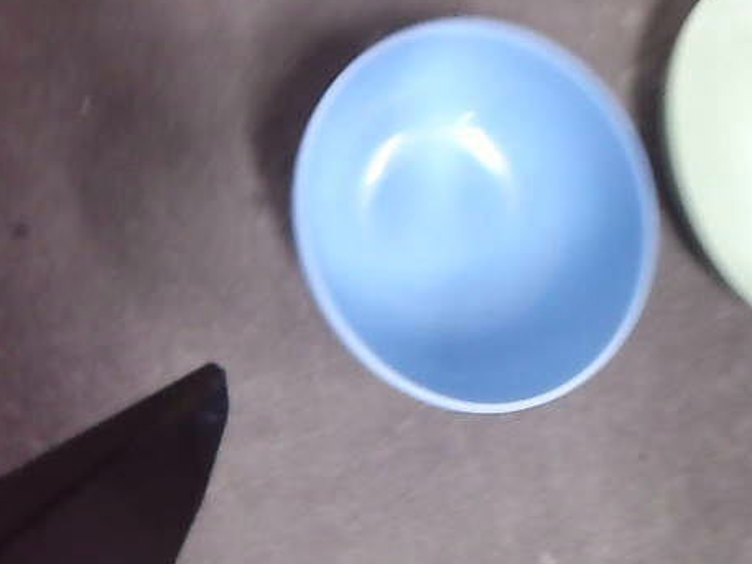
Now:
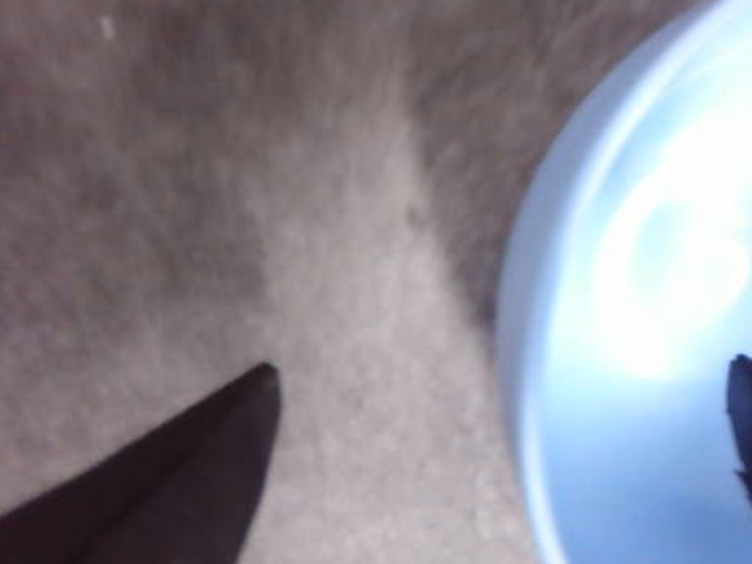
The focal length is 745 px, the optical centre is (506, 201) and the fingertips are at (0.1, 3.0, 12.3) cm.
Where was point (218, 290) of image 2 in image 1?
[148, 240]
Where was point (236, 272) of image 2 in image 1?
[158, 230]
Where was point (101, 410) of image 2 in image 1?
[81, 305]
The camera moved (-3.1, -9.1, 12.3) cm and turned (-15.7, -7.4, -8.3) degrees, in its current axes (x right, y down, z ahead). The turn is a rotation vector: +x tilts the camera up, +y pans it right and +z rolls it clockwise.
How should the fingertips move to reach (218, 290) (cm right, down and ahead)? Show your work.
Match in image 1: (148, 240)
Lens distortion: small
With the camera's turn undone = (148, 240) rotated by (15.7, 7.4, 8.3) degrees = (264, -8)
Shift in y = -8 - 290 = -298 px
Pixels from centre = -8 - 201 = -209 px
Depth = (focal length * move down - pixels from centre * move ahead) / shift = (745 * (-9.1) - (-209) * 12.3) / (-298) = (-6779.5 - (-2570.7)) / (-298) = -4208.8 / (-298) = 14.1 cm
Right of the camera = (x - centre x) * depth / focal length = (218 - 506) * 14.1 / 745 = -5.5 cm
Down from the camera = (y - centre y) * depth / focal length = (290 - 201) * 14.1 / 745 = 1.7 cm
Offset = (right, down, depth) - fingertips = (-5.5, 1.7, 14.1) - (0.1, 3.0, 12.3) = (-5.6, -1.3, 1.8) cm
Would closing now pinch that exact spot? no
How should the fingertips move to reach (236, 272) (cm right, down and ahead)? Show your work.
Match in image 1: (158, 230)
Lens distortion: small
With the camera's turn undone = (158, 230) rotated by (15.7, 7.4, 8.3) degrees = (274, -17)
Shift in y = -17 - 272 = -289 px
Pixels from centre = -17 - 201 = -218 px
Depth = (focal length * move down - pixels from centre * move ahead) / shift = (745 * (-9.1) - (-218) * 12.3) / (-289) = (-6779.5 - (-2681.4)) / (-289) = -4098.1 / (-289) = 14.2 cm
Right of the camera = (x - centre x) * depth / focal length = (236 - 506) * 14.2 / 745 = -5.1 cm
Down from the camera = (y - centre y) * depth / focal length = (272 - 201) * 14.2 / 745 = 1.4 cm
Offset = (right, down, depth) - fingertips = (-5.1, 1.4, 14.2) - (0.1, 3.0, 12.3) = (-5.2, -1.6, 1.9) cm
Would closing now pinch that exact spot? no
